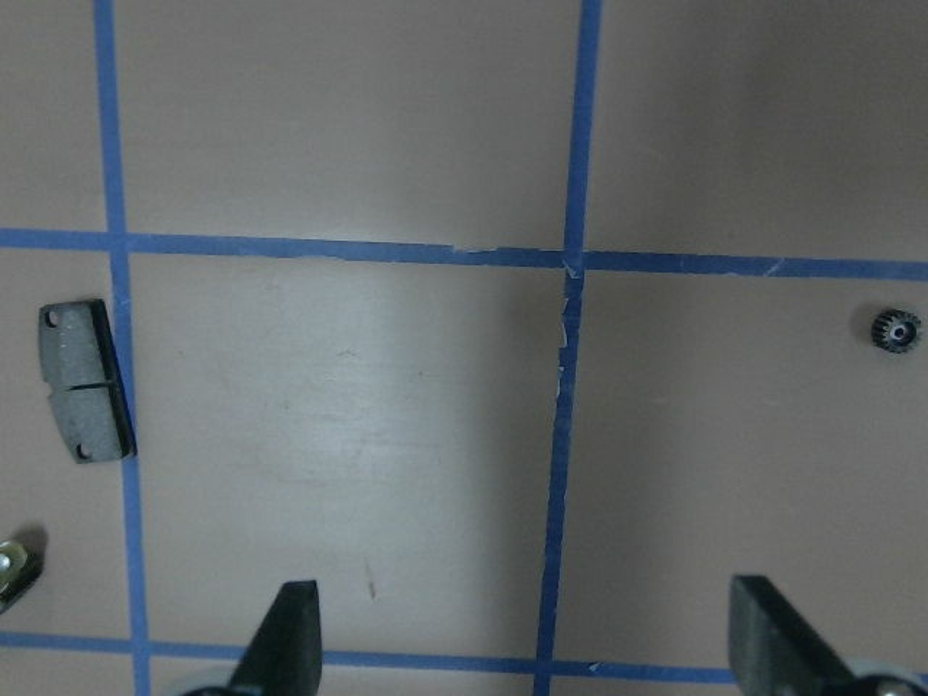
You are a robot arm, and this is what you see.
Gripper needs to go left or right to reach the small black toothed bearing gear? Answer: right
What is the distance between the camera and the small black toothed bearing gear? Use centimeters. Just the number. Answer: 35.1
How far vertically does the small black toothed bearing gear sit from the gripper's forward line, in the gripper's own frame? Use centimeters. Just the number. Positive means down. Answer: -4.6
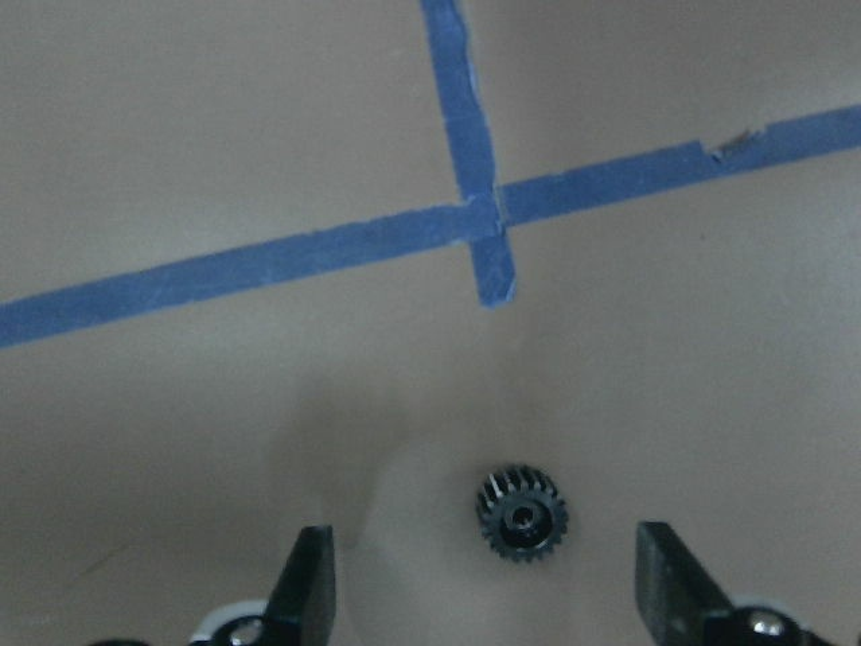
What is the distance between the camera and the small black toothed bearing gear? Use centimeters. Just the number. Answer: 15.7
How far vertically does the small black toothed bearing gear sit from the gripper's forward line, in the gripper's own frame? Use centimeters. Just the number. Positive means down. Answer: -1.1
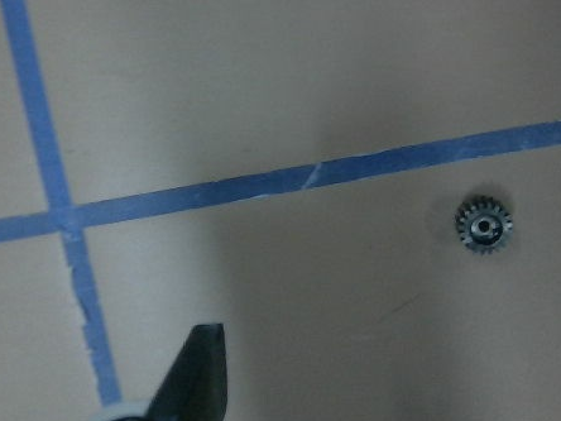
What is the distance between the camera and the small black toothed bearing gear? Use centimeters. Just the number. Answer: 24.2
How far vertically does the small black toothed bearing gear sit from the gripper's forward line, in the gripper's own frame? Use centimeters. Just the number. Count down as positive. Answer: -0.6
